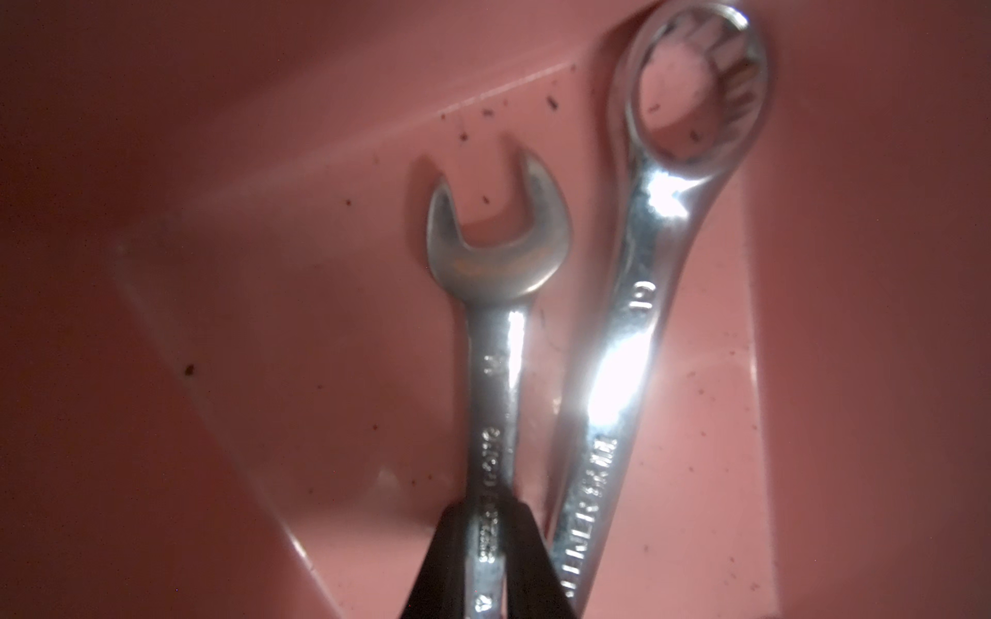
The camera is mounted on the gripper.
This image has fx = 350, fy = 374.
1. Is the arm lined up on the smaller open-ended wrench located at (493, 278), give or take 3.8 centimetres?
no
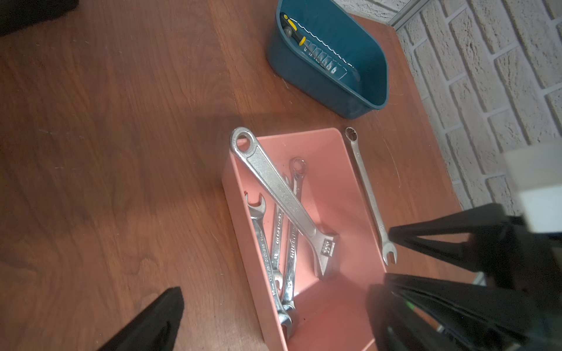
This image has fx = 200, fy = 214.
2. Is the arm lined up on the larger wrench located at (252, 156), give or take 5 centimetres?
yes
